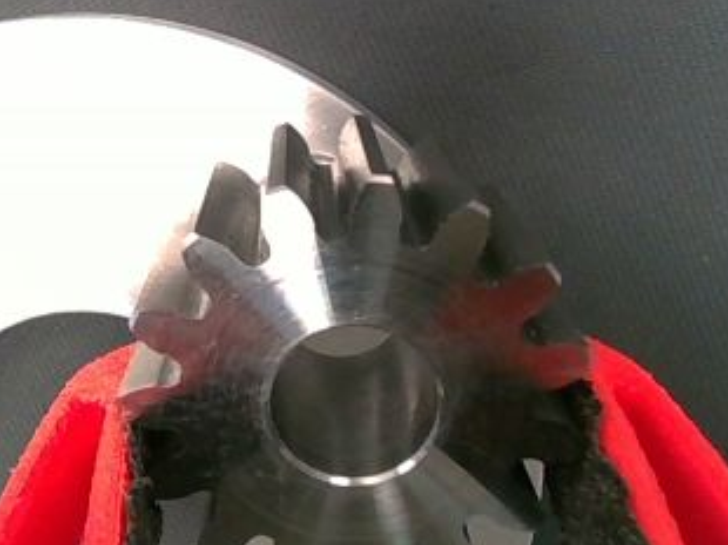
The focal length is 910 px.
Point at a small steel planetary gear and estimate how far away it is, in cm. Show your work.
Pixel: (362, 386)
Edge pixels: (189, 284), (527, 469)
Apparent size = √((527 - 189)² + (469 - 284)²) = 385 px
Real size ≈ 3.5 cm
Distance = focal length × real size / apparent size = 910 × 3.5 / 385 = 8.3 cm
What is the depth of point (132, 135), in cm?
12.5
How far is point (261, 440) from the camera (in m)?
0.08
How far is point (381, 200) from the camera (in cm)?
7.5
